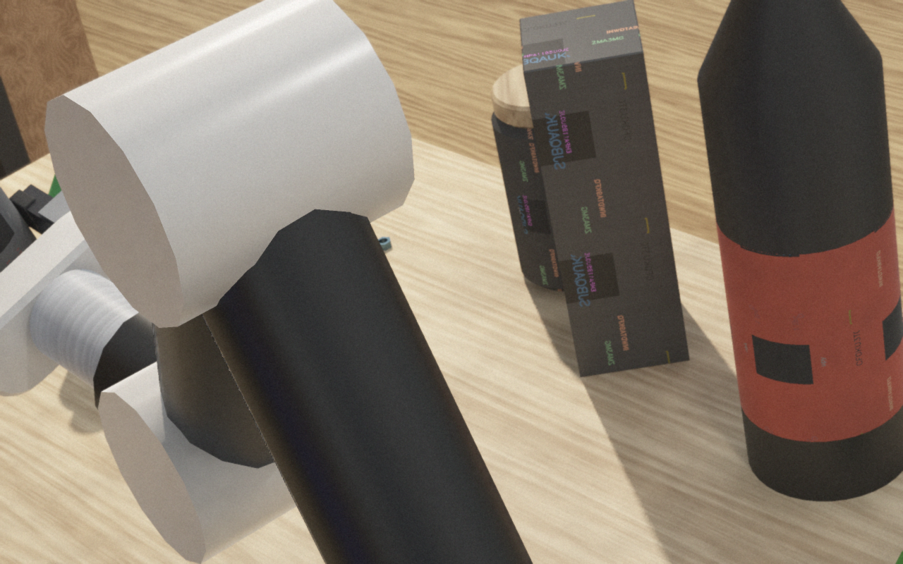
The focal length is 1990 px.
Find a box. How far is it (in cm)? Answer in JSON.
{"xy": [604, 186], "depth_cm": 110.1}
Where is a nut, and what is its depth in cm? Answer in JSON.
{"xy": [385, 242], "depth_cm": 133.3}
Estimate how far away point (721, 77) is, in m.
0.933
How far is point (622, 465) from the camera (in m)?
1.096
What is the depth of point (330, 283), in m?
0.691
